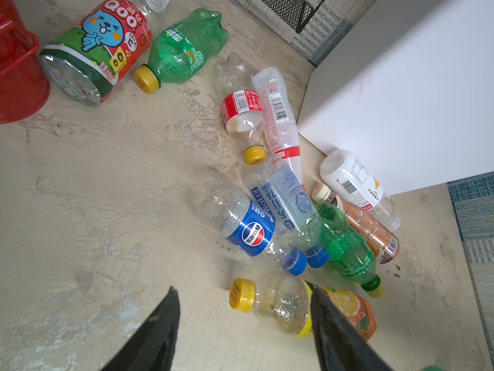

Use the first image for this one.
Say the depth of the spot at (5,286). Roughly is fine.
~173 millimetres
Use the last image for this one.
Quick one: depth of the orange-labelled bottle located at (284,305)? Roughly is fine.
~241 millimetres
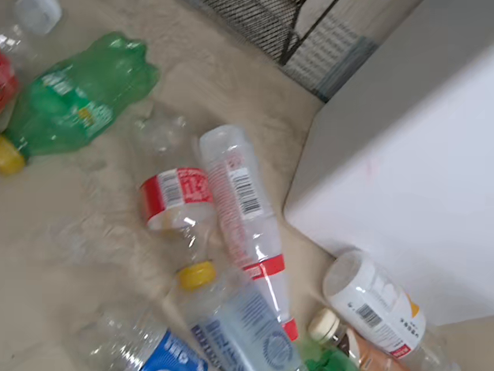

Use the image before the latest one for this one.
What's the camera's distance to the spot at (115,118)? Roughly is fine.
~253 millimetres
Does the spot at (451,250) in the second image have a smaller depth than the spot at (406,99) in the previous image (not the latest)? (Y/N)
N
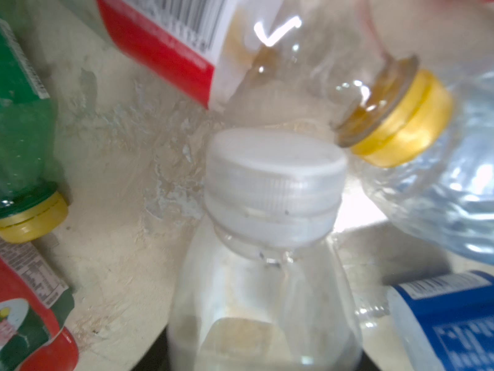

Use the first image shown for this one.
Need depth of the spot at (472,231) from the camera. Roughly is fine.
~666 millimetres
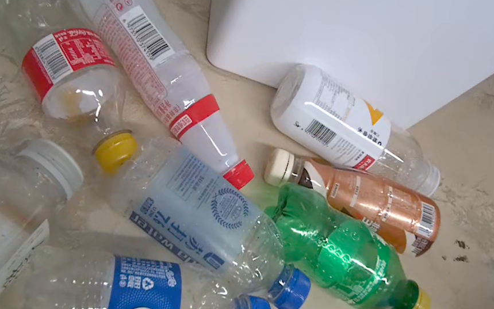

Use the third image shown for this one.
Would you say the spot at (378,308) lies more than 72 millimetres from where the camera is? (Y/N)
Y
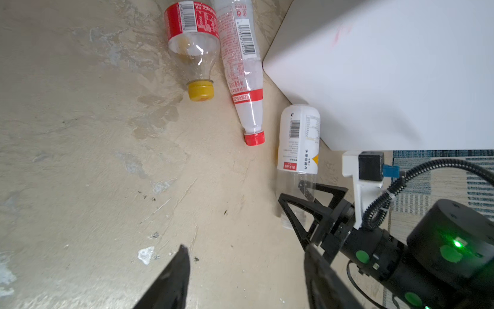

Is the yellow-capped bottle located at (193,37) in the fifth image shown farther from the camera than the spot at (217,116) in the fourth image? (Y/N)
N
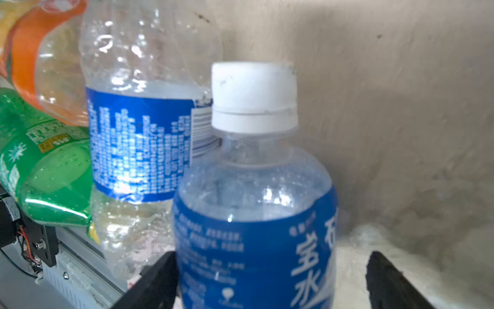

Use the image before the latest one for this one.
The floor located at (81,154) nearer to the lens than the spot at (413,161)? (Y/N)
Y
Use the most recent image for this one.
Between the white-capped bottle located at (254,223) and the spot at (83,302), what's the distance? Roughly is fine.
~370 millimetres
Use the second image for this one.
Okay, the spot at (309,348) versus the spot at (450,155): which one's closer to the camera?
the spot at (450,155)
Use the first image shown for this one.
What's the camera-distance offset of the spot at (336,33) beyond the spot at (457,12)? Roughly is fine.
~275 millimetres
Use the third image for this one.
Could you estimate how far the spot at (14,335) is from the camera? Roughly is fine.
~116 millimetres
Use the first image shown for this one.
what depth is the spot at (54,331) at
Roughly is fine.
~179 millimetres
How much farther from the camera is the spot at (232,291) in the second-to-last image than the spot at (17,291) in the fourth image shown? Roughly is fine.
46 millimetres
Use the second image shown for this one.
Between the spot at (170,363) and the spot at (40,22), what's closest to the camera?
the spot at (170,363)
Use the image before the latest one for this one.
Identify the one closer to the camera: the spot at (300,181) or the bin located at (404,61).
the bin located at (404,61)
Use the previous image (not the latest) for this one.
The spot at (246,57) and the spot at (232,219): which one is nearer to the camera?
the spot at (246,57)
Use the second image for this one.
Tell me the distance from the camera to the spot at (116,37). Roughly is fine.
~379 millimetres
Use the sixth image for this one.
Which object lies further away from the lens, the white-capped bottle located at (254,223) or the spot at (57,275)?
the spot at (57,275)
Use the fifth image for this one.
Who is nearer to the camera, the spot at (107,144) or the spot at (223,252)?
the spot at (107,144)
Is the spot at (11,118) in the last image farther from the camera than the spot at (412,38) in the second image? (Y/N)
N
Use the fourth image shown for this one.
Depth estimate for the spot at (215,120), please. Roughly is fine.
~318 millimetres
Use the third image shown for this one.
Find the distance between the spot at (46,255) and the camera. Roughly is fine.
~155 millimetres
